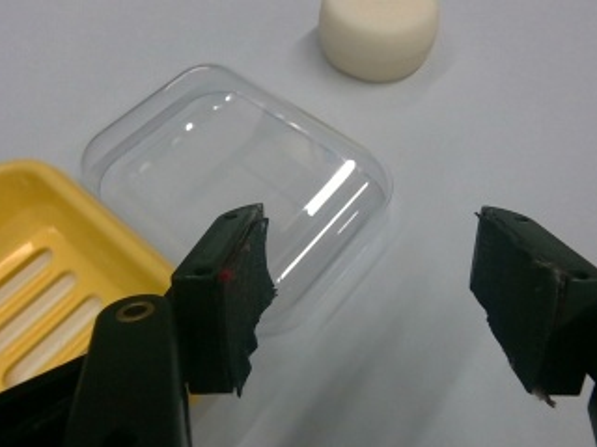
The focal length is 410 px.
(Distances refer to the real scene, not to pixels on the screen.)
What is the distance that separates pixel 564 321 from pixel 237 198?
0.509ft

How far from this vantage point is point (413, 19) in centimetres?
20.3

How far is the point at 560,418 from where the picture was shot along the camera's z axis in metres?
0.14

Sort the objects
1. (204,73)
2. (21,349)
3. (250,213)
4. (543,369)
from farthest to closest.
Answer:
(204,73) → (21,349) → (250,213) → (543,369)

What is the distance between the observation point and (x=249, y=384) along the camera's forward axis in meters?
0.16

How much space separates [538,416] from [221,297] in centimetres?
13.6

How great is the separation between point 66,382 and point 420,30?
21.1 cm

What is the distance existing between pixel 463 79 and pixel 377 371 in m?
0.17

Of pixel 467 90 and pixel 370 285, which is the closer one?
pixel 370 285

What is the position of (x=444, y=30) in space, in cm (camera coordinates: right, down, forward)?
(9.3, -12.3, 24.9)

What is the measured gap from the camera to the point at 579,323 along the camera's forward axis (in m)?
0.07

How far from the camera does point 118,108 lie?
236 millimetres

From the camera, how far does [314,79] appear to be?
0.775 feet

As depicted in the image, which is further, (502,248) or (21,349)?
(21,349)

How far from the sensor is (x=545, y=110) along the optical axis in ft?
0.69

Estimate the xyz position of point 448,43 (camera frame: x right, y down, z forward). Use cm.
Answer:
(9.3, -11.2, 24.3)

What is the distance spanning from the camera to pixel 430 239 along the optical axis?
180 millimetres

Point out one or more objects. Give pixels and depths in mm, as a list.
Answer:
- yellow slotted soap dish (23, 270): 182 mm
